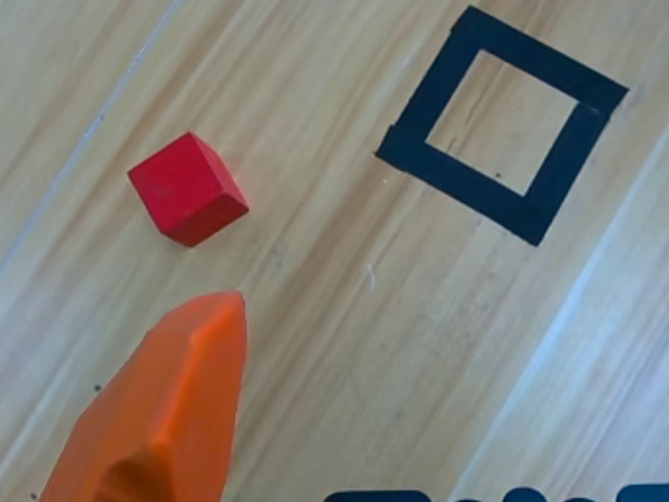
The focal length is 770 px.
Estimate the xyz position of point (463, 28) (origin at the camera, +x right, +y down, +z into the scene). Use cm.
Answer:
(7.4, -12.6, 43.1)

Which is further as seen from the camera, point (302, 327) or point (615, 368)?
point (302, 327)

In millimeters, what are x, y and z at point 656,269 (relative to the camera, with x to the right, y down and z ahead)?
(169, 10, 384)

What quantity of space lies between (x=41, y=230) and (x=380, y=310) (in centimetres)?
20.3

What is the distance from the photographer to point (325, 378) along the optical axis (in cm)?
41.1

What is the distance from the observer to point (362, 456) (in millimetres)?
399

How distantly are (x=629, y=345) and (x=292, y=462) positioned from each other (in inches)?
7.34

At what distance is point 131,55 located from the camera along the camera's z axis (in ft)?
1.542

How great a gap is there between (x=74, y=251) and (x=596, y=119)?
30.2 centimetres

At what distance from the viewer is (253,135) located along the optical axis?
0.445 meters

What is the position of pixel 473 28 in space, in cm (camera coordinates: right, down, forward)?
(7.9, -12.6, 42.9)

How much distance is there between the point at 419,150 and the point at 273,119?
0.282 feet

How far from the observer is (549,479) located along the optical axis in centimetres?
37.7

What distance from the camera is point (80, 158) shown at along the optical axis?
1.525 feet

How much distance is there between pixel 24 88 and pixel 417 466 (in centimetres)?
31.9

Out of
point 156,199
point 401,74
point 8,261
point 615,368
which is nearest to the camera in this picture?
point 615,368

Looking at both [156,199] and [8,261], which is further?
[8,261]

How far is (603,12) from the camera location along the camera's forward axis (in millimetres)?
415

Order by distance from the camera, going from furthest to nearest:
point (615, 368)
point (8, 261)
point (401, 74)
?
point (8, 261) > point (401, 74) > point (615, 368)

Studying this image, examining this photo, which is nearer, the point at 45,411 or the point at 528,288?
the point at 528,288

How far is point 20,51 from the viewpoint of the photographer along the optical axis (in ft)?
1.594

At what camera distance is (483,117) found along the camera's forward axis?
419 millimetres
